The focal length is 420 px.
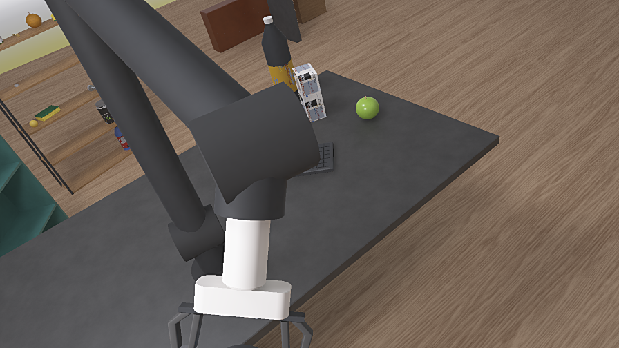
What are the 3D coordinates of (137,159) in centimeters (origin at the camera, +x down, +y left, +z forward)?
(-2.8, 32.6, 80.7)

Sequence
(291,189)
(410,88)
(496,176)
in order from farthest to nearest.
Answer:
1. (410,88)
2. (496,176)
3. (291,189)

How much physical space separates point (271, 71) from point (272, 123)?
116.8 centimetres

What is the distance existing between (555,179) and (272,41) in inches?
52.63

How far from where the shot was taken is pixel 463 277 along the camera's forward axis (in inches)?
61.55

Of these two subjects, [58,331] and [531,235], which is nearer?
[58,331]

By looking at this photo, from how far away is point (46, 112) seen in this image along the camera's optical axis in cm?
235.2

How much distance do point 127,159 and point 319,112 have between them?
1732 mm

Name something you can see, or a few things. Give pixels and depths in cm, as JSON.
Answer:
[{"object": "bottle", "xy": [278, 55], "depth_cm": 145.0}, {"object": "box", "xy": [309, 92], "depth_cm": 138.0}]

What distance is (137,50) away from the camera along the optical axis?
0.461 metres

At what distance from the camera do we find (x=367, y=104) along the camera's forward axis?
134.3cm

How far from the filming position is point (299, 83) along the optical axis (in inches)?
53.77

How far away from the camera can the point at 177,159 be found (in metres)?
0.839

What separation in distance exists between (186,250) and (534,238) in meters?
1.342

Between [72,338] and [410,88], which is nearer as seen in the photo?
[72,338]

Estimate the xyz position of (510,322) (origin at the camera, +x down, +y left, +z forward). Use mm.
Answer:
(490, -664, 1405)

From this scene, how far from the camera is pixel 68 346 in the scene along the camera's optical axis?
3.145 feet

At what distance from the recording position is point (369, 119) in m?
1.377
